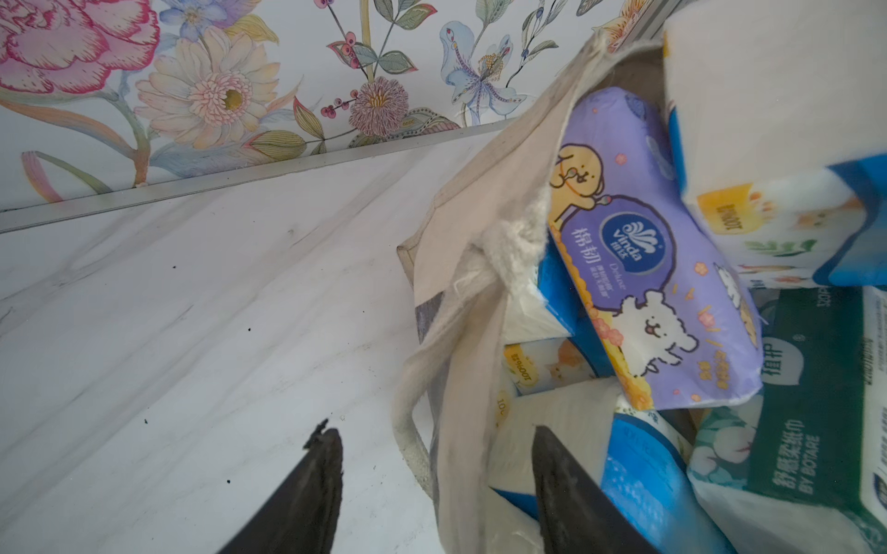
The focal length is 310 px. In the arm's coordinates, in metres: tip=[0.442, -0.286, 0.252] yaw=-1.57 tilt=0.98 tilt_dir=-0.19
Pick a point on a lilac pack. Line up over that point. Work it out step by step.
Lilac pack: pixel (648, 288)
Where the gripper would land: (371, 445)
Gap right in the picture ≈ 0.089 m
Gap up in the picture ≈ 0.055 m
Picture right, in the arm's axes = (cos(yaw), sin(yaw)) = (cos(-1.57), sin(-1.57)) = (0.001, -1.000)
Picture up, in the arm's axes = (-sin(yaw), cos(yaw)) = (1.000, 0.001)
Move = gap right × picture right + gap up × picture up = 0.089 × (0.001, -1.000) + 0.055 × (1.000, 0.001) = (0.055, -0.089) m
Target = tip + move = (0.442, -0.286) + (0.055, -0.089) = (0.497, -0.375) m
Distance to move = √(0.055² + (-0.089)²) = 0.105 m
Lined up before the move (within 0.02 m)? 0.105 ≥ 0.02, so no
